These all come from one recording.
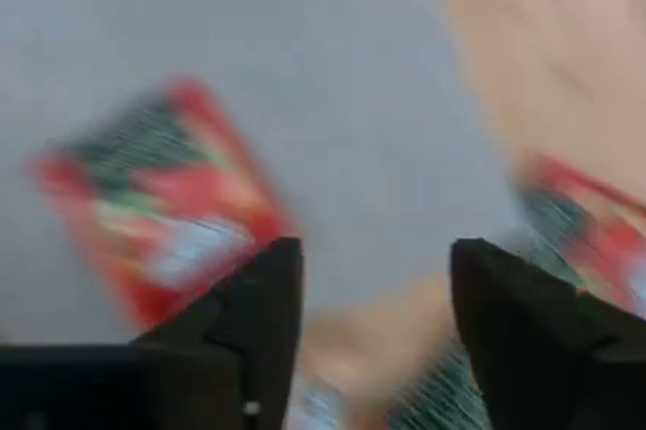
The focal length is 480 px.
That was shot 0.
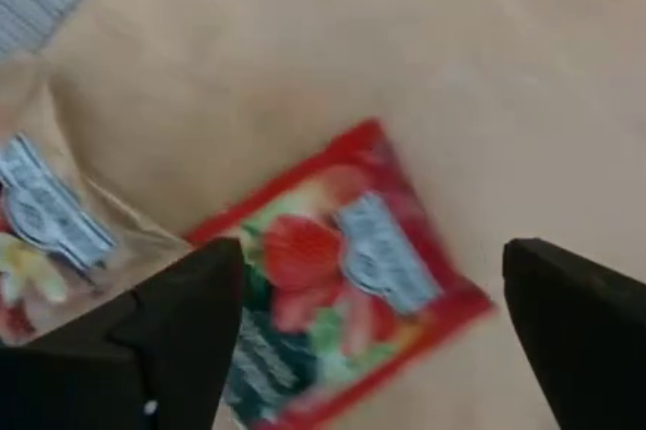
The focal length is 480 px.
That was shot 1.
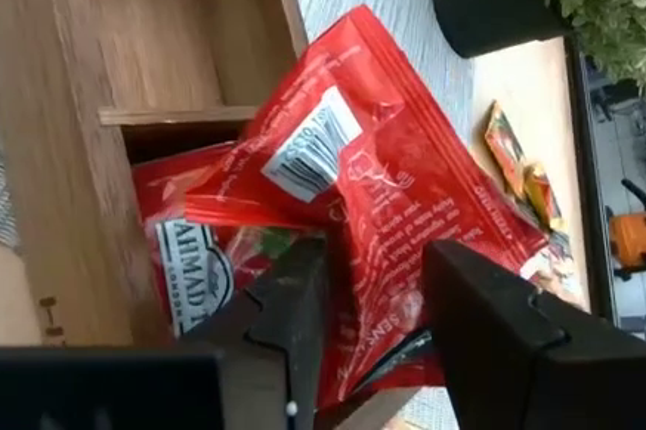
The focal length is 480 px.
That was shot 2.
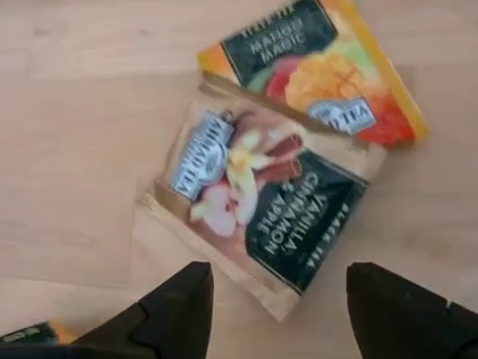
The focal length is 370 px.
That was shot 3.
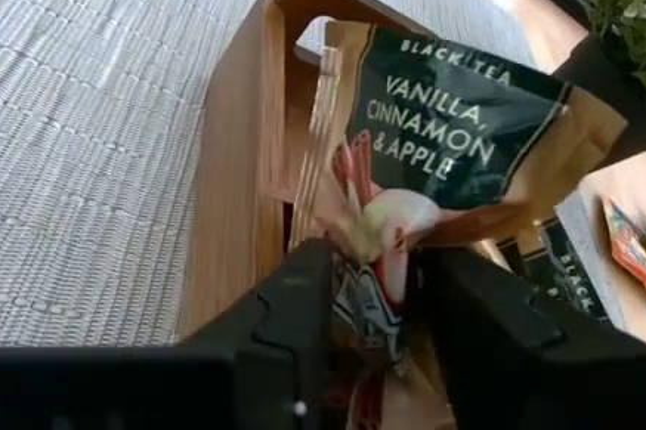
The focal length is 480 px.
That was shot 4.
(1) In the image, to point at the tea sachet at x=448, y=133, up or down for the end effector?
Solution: Looks like up.
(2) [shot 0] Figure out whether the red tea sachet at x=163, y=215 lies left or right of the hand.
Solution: left
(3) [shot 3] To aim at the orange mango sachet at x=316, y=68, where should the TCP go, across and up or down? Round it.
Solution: 2 centimeters to the right and 6 centimeters up, roughly.
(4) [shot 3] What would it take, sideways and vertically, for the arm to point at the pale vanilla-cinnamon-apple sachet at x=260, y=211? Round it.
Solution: 1 centimeter to the left and 1 centimeter up should do it.
